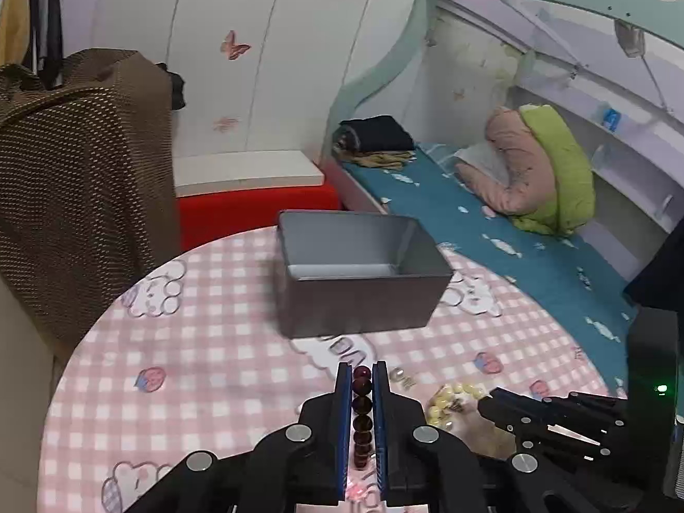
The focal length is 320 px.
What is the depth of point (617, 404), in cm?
17.9
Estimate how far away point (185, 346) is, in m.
0.233
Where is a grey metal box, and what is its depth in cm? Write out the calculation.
Location: (335, 249)
Edges: (363, 213), (363, 332)
Size in the image = 332 - 213 = 119 px
True size ≈ 11.7 cm
Distance = focal length · true size / size in the image = 320 · 11.7 / 119 = 31.5 cm
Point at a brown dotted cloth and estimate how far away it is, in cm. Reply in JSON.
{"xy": [113, 223], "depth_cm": 51.3}
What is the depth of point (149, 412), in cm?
18.4
